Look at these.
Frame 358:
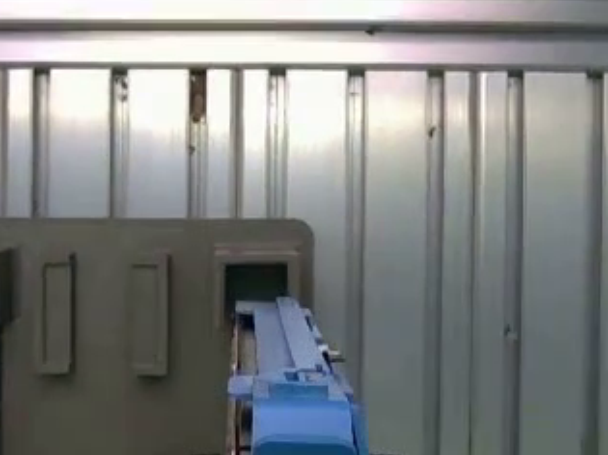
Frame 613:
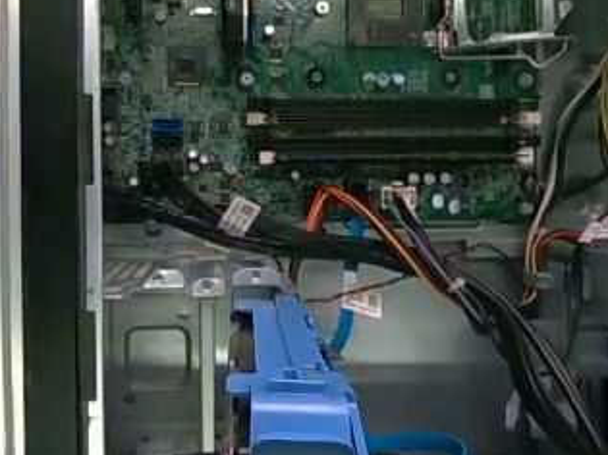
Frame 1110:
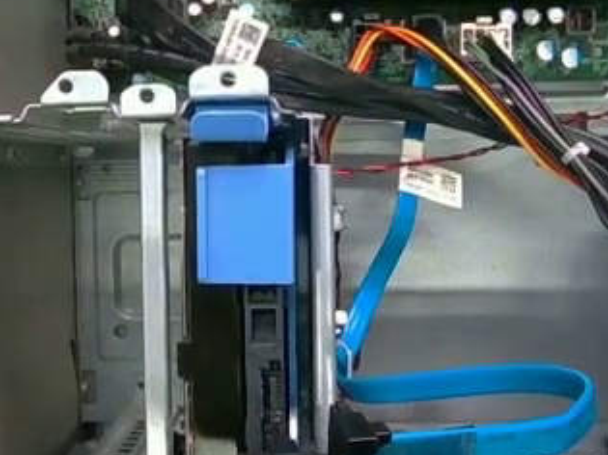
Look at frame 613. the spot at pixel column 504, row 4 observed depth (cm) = 43.6
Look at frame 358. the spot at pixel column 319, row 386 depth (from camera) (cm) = 15.0
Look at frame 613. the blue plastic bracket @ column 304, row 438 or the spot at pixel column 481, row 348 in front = blue plastic bracket @ column 304, row 438
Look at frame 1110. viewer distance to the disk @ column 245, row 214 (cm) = 16.9
